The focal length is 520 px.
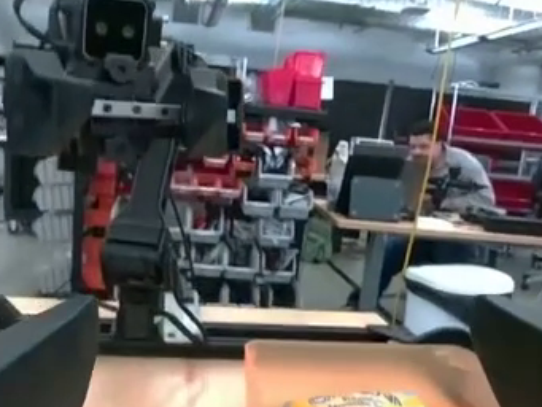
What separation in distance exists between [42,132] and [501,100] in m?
5.286

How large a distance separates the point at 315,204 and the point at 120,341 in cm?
187.7

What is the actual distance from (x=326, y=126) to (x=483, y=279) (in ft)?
3.060

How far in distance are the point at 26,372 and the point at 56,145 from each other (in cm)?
24.2

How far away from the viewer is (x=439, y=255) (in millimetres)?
2628

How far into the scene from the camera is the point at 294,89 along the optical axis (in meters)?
2.193

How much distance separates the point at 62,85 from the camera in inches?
10.46

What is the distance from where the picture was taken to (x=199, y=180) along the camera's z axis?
2.239m

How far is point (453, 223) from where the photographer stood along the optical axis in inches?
95.66

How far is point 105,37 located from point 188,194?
1888mm

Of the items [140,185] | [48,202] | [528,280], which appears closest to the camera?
[140,185]

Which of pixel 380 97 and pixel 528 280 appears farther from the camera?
pixel 380 97

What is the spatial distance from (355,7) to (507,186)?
6.944 feet

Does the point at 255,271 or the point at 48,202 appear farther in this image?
the point at 48,202

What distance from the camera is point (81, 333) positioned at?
9.4cm

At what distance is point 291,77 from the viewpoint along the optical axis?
85.98 inches

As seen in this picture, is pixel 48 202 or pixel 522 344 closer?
pixel 522 344

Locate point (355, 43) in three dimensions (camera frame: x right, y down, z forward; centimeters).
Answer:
(77.0, -148.0, 489.9)

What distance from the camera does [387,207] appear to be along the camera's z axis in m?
2.285

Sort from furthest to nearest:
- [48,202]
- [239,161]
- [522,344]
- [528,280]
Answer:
[528,280], [48,202], [239,161], [522,344]

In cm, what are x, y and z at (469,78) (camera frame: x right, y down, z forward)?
(188.2, -118.6, 508.1)

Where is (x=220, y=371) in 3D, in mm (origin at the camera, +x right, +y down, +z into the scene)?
(-61, 198, 596)

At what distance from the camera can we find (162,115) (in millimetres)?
354
